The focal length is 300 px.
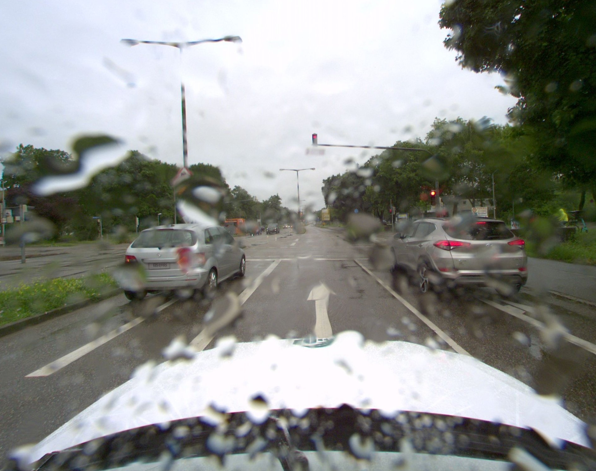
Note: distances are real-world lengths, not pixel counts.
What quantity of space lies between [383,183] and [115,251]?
1904 inches

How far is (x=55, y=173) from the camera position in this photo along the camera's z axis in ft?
223

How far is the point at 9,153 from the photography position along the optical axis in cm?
6445

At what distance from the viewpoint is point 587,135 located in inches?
289

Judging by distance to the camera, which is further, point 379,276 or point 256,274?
point 256,274

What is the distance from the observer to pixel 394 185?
48.7m

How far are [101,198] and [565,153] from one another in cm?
6535

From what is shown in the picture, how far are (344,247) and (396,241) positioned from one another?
10.5m

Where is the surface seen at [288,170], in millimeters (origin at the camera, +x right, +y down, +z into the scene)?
(-1345, -10068, 47396)

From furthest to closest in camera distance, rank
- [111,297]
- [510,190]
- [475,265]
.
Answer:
[510,190]
[111,297]
[475,265]

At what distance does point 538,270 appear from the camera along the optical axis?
529 centimetres

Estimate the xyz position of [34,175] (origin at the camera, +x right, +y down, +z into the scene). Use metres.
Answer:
(-54.12, -12.33, 65.67)

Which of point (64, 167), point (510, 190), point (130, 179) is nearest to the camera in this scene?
point (510, 190)

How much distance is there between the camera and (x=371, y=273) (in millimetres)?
9538

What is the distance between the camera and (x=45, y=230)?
48.5 m

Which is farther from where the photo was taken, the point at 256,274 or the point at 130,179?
the point at 130,179

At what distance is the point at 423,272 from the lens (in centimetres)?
590

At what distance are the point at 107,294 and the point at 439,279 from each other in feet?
22.8

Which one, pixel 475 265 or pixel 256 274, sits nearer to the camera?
pixel 475 265

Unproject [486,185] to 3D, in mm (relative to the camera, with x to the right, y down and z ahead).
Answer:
(31231, -8175, 48197)

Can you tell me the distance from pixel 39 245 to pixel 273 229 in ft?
101

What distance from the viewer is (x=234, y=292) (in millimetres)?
7023

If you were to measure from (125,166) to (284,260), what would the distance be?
56361 mm
